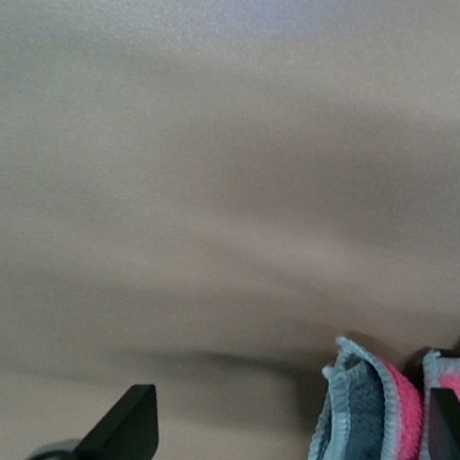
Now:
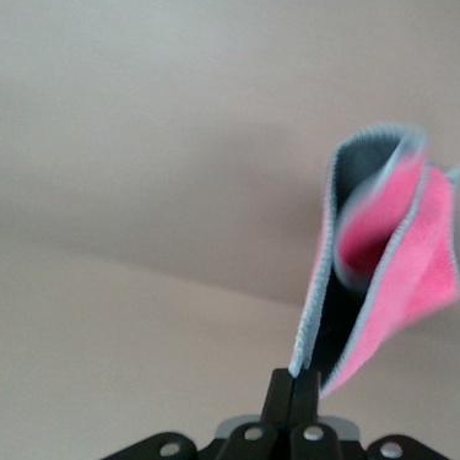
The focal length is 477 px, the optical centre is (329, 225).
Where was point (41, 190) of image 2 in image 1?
out of view
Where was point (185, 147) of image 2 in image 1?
out of view
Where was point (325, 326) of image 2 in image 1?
moved
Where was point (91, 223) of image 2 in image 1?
out of view
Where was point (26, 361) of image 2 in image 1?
out of view
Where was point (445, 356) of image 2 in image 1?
out of view
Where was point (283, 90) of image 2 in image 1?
out of view
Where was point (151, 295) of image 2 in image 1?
out of view
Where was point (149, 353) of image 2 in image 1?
out of view
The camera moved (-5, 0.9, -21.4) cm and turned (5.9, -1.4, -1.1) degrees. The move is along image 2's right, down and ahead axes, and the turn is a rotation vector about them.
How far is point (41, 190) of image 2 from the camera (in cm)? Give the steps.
Match in image 1: out of view, so can't triangulate
Estimated depth ≈ 35.9 cm
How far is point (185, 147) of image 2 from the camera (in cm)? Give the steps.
Match in image 1: out of view, so can't triangulate
Estimated depth ≈ 35.6 cm
